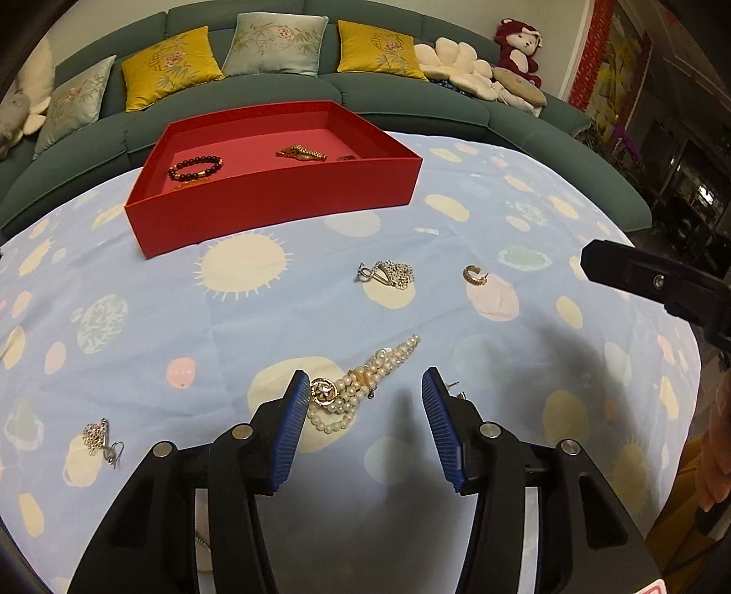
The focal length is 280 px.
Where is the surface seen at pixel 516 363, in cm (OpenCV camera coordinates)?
(9.5, 3.6, 16.1)

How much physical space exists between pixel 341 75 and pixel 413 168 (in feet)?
3.334

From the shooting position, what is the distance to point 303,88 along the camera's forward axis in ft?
2.278

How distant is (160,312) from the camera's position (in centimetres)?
14.5

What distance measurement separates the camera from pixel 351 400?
0.132 m

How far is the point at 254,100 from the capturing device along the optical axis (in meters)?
0.631

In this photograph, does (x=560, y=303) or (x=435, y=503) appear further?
(x=560, y=303)

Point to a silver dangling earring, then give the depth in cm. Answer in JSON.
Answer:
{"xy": [389, 273], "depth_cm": 19.2}

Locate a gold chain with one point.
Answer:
[299, 153]

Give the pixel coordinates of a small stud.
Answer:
(461, 395)

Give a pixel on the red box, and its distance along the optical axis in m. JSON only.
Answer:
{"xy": [274, 201], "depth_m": 0.191}

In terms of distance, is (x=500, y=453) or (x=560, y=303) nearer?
(x=500, y=453)

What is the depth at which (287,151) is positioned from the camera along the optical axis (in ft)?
0.936

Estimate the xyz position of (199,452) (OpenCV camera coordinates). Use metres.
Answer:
(-0.052, 0.045, 0.068)

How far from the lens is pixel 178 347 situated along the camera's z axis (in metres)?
0.134

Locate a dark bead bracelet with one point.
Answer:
(197, 166)

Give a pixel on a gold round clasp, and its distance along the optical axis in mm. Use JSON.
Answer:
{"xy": [324, 391], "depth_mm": 132}

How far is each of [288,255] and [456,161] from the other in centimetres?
30.7

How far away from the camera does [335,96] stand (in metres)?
0.727

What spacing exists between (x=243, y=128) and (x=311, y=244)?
26.7 cm

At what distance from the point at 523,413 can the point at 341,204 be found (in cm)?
20.2

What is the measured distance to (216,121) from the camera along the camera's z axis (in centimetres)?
28.2
